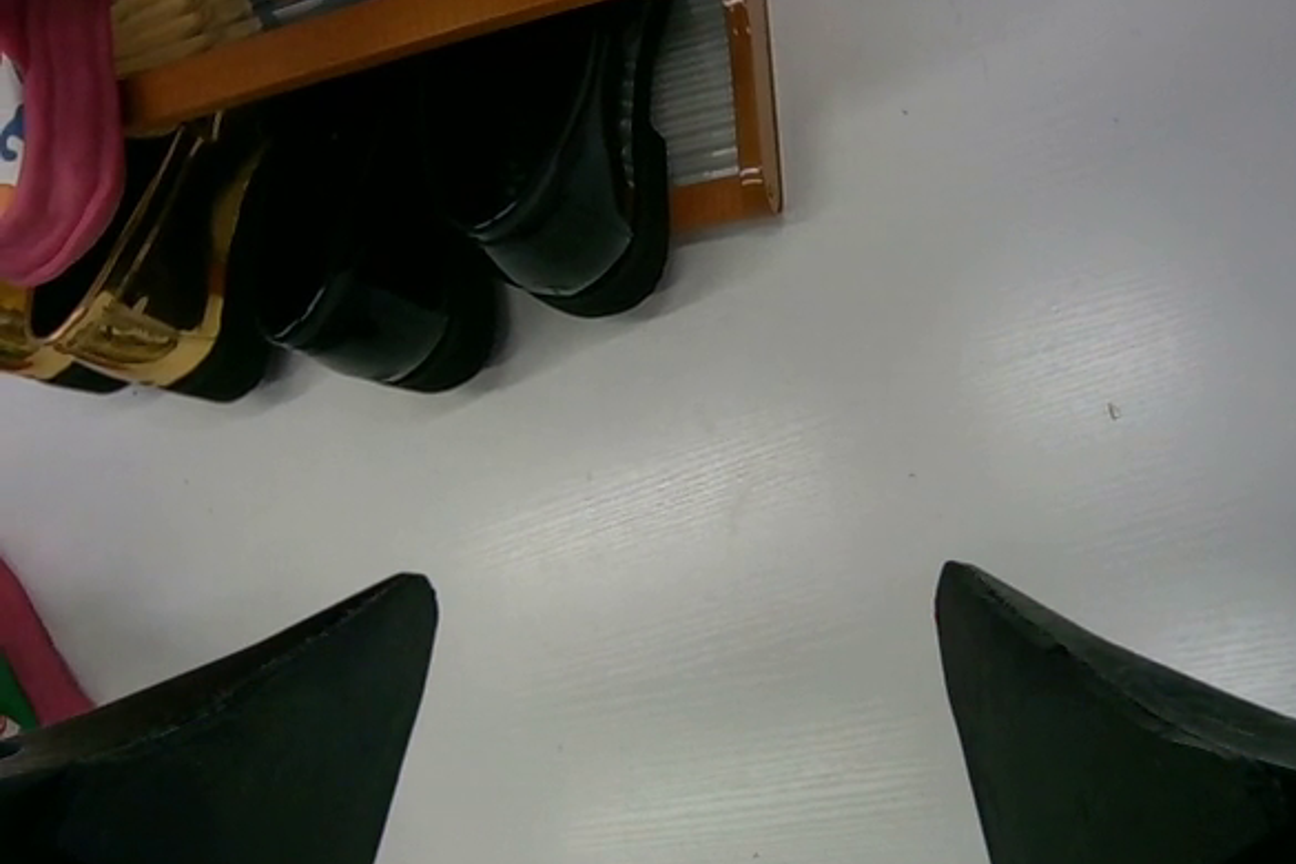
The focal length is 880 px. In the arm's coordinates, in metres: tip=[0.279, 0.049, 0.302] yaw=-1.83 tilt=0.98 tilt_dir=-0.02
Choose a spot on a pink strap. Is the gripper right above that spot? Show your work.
Pink strap: at (56, 218)
Where the gripper would land: (904, 552)
Error right in the image ≈ -0.286 m
Error up in the image ≈ 0.130 m
Image right, in the arm's axes = (cos(yaw), sin(yaw)) = (cos(-1.83), sin(-1.83)) = (-0.256, -0.967)
Image up, in the arm's axes = (-sin(yaw), cos(yaw)) = (0.967, -0.256)
Move = error right × image right + error up × image up = -0.286 × (-0.256, -0.967) + 0.130 × (0.967, -0.256) = (0.199, 0.243) m
Goal = tip + move = (0.279, 0.049) + (0.199, 0.243) = (0.478, 0.292) m
Distance to move = √(0.199² + 0.243²) = 0.314 m
Lined up (within 0.02 m)? 0.314 ≥ 0.02, so no
